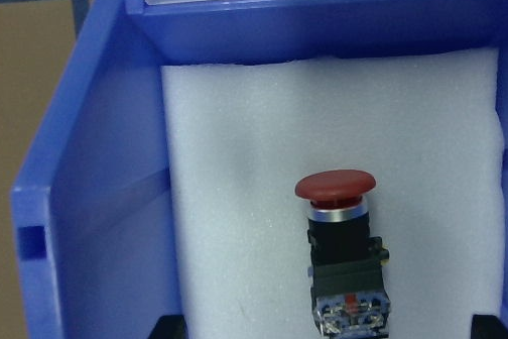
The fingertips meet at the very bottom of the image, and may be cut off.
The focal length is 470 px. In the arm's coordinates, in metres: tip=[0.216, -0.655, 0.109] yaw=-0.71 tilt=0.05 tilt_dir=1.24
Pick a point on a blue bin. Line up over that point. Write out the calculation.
Blue bin: at (90, 195)
Spot straight below the gripper: (325, 271)
Error right in the image ≈ -0.084 m
Error up in the image ≈ 0.045 m
Image right, in the arm's axes = (cos(yaw), sin(yaw)) = (cos(-0.71), sin(-0.71)) = (0.758, -0.652)
Image up, in the arm's axes = (-sin(yaw), cos(yaw)) = (0.652, 0.758)
Move = error right * image right + error up * image up = -0.084 * (0.758, -0.652) + 0.045 * (0.652, 0.758) = (-0.034, 0.089) m
Goal = tip + move = (0.216, -0.655) + (-0.034, 0.089) = (0.182, -0.566) m
Length of the move = sqrt((-0.034)^2 + 0.089^2) = 0.095 m
Already lined up (within 0.02 m)? 0.095 >= 0.02, so no
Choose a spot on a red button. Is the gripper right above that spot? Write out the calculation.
Red button: at (339, 189)
Spot straight below the gripper: (325, 271)
Error right in the image ≈ 0.007 m
Error up in the image ≈ 0.040 m
Image right, in the arm's axes = (cos(yaw), sin(yaw)) = (cos(-0.71), sin(-0.71)) = (0.758, -0.652)
Image up, in the arm's axes = (-sin(yaw), cos(yaw)) = (0.652, 0.758)
Move = error right * image right + error up * image up = 0.007 * (0.758, -0.652) + 0.040 * (0.652, 0.758) = (0.031, 0.026) m
Goal = tip + move = (0.216, -0.655) + (0.031, 0.026) = (0.247, -0.629) m
Length of the move = sqrt(0.031^2 + 0.026^2) = 0.040 m
Lined up (within 0.02 m)? 0.040 >= 0.02, so no
